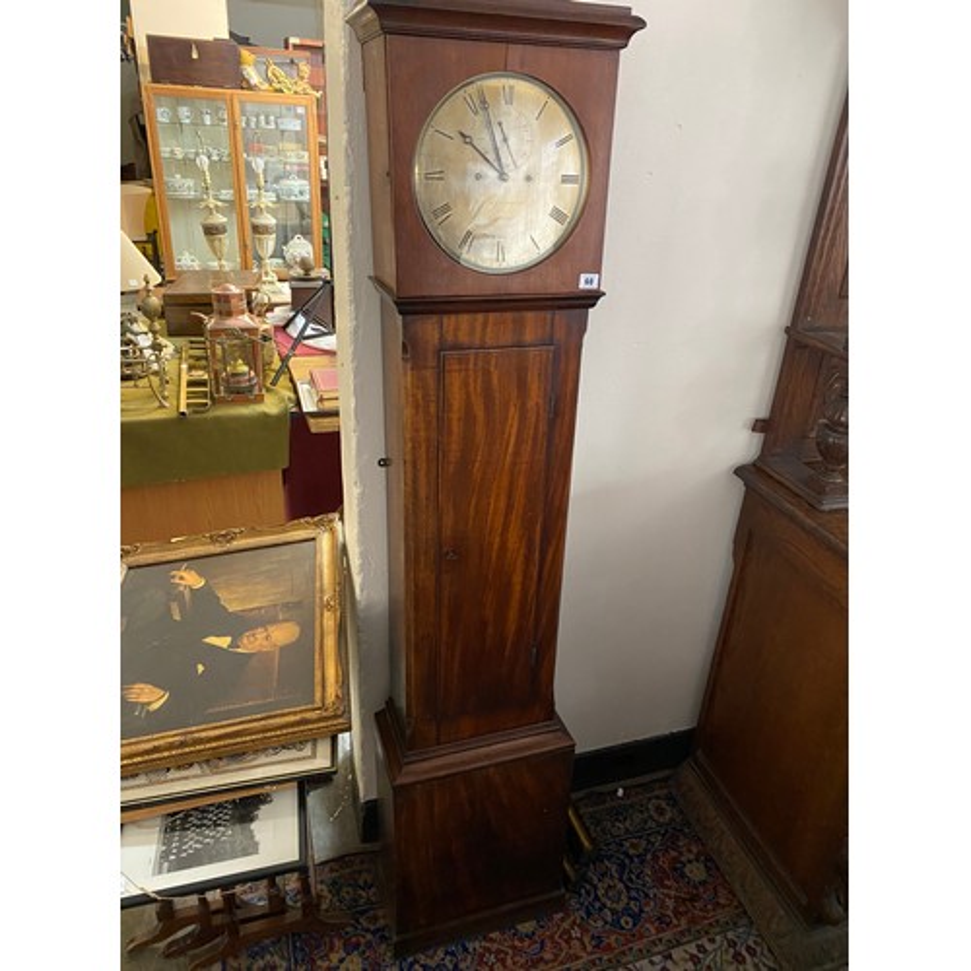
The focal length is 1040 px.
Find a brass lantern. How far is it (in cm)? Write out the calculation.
Location: (234, 348)
Edge pixels: (226, 284), (239, 401)
Size in pixels = √((239 − 226)² + (401 − 284)²) = 118 px
Real size ≈ 31.5 cm
Depth = focal length × real size / size in pixels = 1040 × 31.5 / 118 = 277.6 cm
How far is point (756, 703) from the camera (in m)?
2.385
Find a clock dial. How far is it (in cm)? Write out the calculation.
Location: (500, 173)
Edge pixels: (492, 272), (507, 72)
Size in pixels = √((507 − 492)² + (272 − 72)²) = 201 px
Real size ≈ 33.6 cm
Depth = focal length × real size / size in pixels = 1040 × 33.6 / 201 = 173.9 cm
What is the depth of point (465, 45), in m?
1.660
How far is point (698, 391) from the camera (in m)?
2.256
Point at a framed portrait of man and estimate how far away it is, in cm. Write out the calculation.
Location: (230, 643)
Edge pixels: (121, 768), (338, 519)
Size in pixels = √((338 − 121)² + (768 − 519)²) = 330 px
Real size ≈ 69.3 cm
Depth = focal length × real size / size in pixels = 1040 × 69.3 / 330 = 218.4 cm
